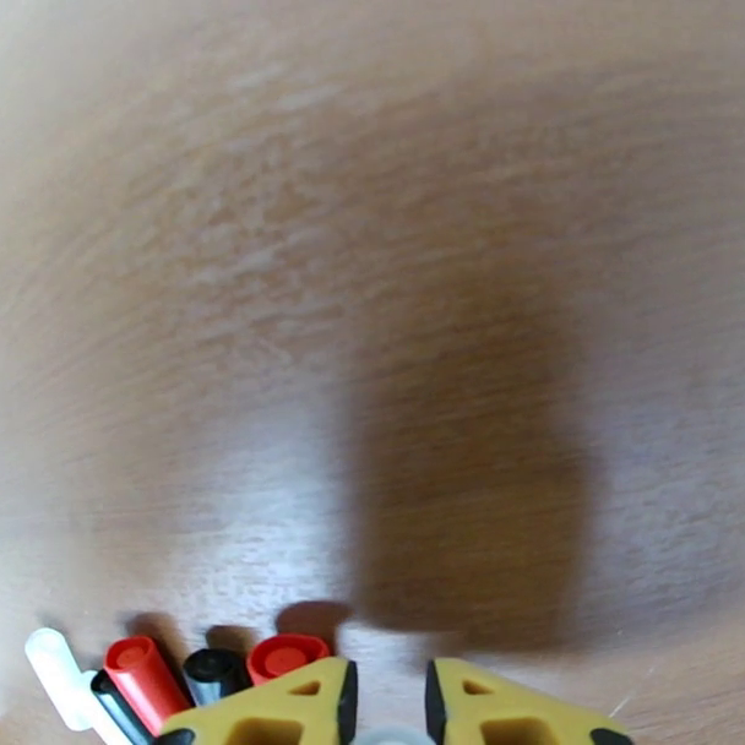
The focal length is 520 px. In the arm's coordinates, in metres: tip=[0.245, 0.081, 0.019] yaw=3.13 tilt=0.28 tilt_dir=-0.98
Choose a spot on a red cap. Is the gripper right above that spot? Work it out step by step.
Red cap: at (135, 665)
Spot straight below the gripper: (424, 631)
Gap right in the image: about -0.071 m
Gap up in the image: about -0.018 m
Image right, in the arm's axes = (cos(yaw), sin(yaw)) = (cos(3.13), sin(3.13)) = (-1.000, 0.012)
Image up, in the arm's axes = (-sin(yaw), cos(yaw)) = (-0.012, -1.000)
Move = gap right * image right + gap up * image up = -0.071 * (-1.000, 0.012) + (-0.018) * (-0.012, -1.000) = (0.071, 0.017) m
Goal = tip + move = (0.245, 0.081) + (0.071, 0.017) = (0.316, 0.098) m
Length of the move = sqrt(0.071^2 + 0.017^2) = 0.073 m
Lined up (within 0.02 m)? 0.073 >= 0.02, so no
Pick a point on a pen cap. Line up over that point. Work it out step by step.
Pen cap: at (47, 650)
Spot straight below the gripper: (424, 631)
Gap right in the image: about -0.118 m
Gap up in the image: about -0.032 m
Image right, in the arm's axes = (cos(yaw), sin(yaw)) = (cos(3.13), sin(3.13)) = (-1.000, 0.012)
Image up, in the arm's axes = (-sin(yaw), cos(yaw)) = (-0.012, -1.000)
Move = gap right * image right + gap up * image up = -0.118 * (-1.000, 0.012) + (-0.032) * (-0.012, -1.000) = (0.118, 0.031) m
Goal = tip + move = (0.245, 0.081) + (0.118, 0.031) = (0.363, 0.112) m
Length of the move = sqrt(0.118^2 + 0.031^2) = 0.122 m
Lined up to begin with (within 0.02 m)? 0.122 >= 0.02, so no
